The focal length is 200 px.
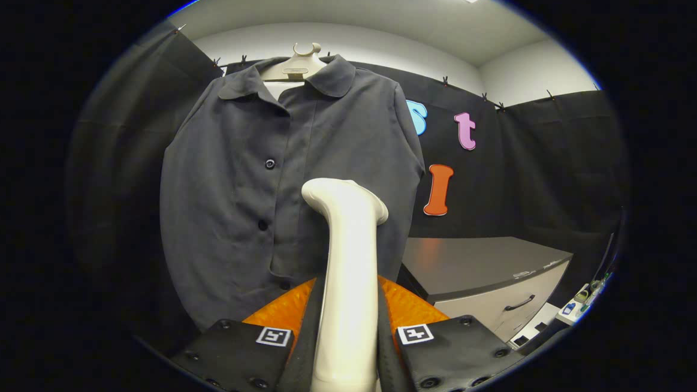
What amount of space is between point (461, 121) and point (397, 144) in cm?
110.1

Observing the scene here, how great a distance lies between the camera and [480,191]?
1.06 meters

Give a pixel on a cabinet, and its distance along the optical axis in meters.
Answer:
(491, 275), 0.253 meters

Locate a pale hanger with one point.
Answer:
(299, 65)

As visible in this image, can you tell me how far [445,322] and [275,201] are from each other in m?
0.26

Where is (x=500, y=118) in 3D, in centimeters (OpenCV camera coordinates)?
(121.0, -71.7, 109.5)

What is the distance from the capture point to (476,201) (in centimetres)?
106.5

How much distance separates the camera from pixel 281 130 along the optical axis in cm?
27.8

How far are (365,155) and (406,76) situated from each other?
1158 mm

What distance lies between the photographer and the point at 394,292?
0.11 metres

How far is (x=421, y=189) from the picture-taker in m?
1.02

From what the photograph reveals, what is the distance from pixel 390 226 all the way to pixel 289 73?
0.36 m

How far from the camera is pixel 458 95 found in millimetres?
1057

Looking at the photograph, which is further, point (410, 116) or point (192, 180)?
point (410, 116)

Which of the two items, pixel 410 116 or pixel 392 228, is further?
pixel 410 116

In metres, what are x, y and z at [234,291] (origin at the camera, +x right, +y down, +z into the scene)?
(-0.185, 0.176, 0.244)

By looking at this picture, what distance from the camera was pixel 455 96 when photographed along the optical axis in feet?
3.45

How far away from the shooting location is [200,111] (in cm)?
26.1
